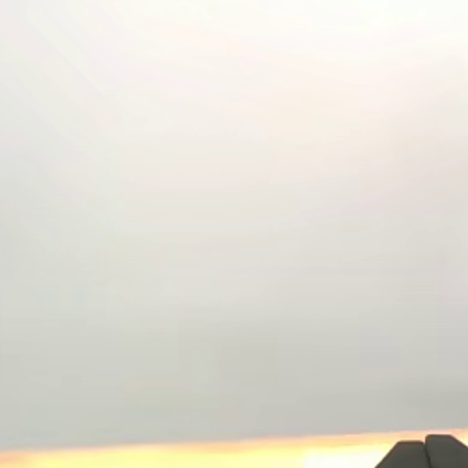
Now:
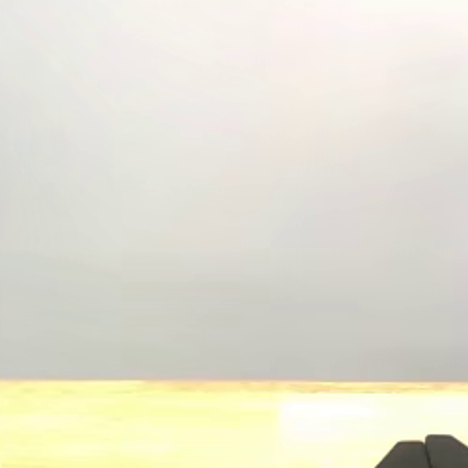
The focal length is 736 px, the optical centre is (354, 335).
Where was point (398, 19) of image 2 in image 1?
[396, 71]
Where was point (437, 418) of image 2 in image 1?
hidden
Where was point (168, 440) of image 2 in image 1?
out of view
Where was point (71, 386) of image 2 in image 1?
[105, 453]
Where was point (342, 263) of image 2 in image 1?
[356, 306]
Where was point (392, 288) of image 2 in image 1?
[406, 327]
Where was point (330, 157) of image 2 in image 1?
[339, 205]
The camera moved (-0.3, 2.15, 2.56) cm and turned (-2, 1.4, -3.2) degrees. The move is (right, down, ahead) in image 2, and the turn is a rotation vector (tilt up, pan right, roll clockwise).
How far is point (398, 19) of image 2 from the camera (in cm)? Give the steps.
Same point in image 1: (396, 71)
Lens distortion: small
With the camera's turn undone = (396, 71) rotated by (2, -1.4, 3.2) degrees = (394, 44)
Parallax in y = 44 - 19 = 25 px
Pixels from centre = 44 - 335 = -291 px
Depth = (focal length * move down - pixels from centre * move ahead) / parallax = (736 * 2.15 - (-291) * 2.56) / 25 = (1582.4 - (-744.96)) / 25 = 2327.36 / 25 = 93.1 cm
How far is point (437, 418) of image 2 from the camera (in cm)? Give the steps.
Same point in image 1: hidden, so can't triangulate
Estimated depth ≈ 48.8 cm
